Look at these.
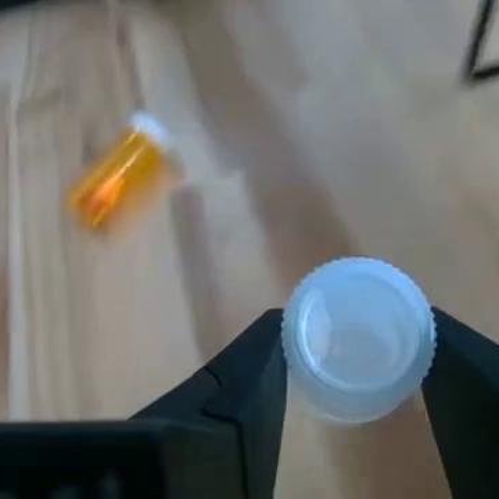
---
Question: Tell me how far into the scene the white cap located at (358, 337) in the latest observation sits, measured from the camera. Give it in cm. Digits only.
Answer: 9.1

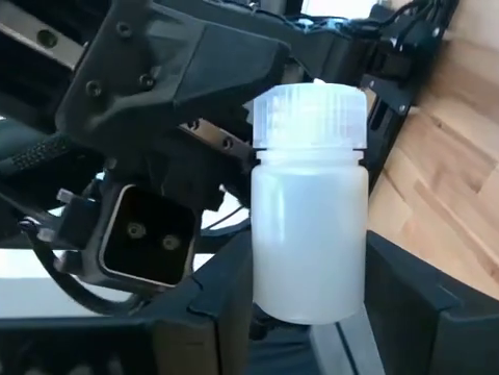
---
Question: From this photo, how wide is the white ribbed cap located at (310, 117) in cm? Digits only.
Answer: 1.7

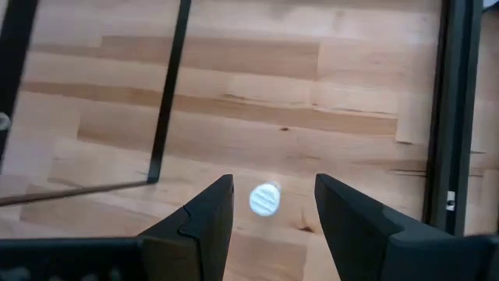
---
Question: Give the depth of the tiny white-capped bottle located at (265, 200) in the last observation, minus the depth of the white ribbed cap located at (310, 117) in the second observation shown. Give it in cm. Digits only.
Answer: 13.7

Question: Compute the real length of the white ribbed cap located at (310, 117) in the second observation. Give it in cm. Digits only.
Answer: 3.1

